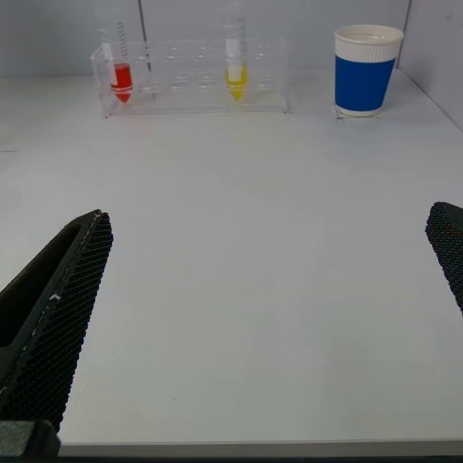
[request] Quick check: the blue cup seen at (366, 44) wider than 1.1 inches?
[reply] Yes
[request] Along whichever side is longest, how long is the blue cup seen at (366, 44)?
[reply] I'd put the blue cup seen at (366, 44) at 4.3 inches.
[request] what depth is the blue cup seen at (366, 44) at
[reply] That's 17.8 inches.
